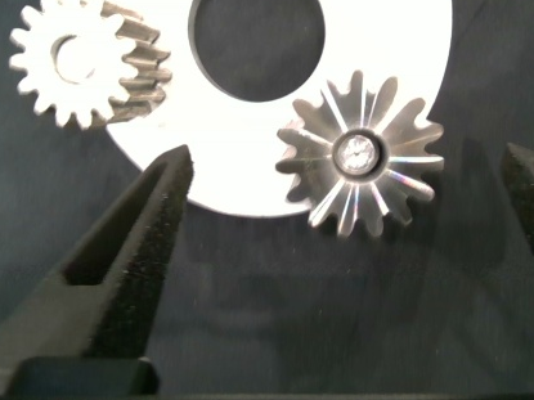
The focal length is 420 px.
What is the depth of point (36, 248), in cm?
18.5
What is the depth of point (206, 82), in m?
0.157
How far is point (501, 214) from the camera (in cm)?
16.1
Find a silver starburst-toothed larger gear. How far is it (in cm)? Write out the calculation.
Location: (360, 161)
Opposite edges: (296, 184), (435, 123)
Apparent span = sqrt((435 - 296)^2 + (184 - 123)^2) = 152 px
True span ≈ 4.4 cm
Distance = focal length * true span / apparent span = 420 * 4.4 / 152 = 12.2 cm
